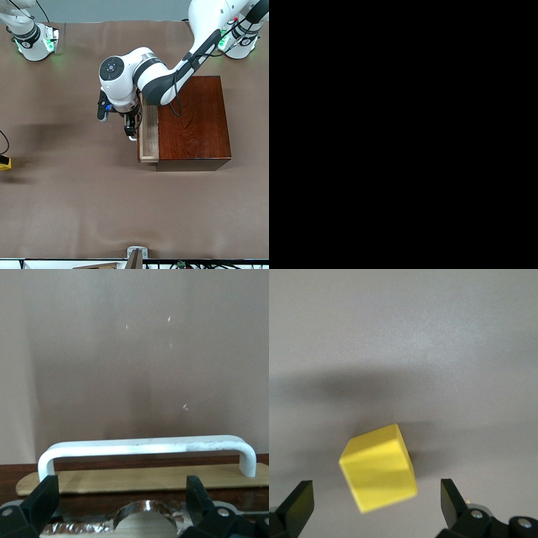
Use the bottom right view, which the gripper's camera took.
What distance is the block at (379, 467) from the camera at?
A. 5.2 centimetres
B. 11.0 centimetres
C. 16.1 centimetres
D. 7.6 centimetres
C
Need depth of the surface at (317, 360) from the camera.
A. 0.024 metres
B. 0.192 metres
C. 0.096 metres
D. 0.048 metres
B
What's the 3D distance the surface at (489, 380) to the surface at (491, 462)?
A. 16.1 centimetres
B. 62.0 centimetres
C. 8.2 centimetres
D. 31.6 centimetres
C
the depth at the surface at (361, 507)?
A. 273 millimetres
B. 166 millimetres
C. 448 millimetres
B
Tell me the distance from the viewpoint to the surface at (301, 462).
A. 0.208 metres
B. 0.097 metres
A
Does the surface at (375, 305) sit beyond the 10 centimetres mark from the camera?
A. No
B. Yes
B
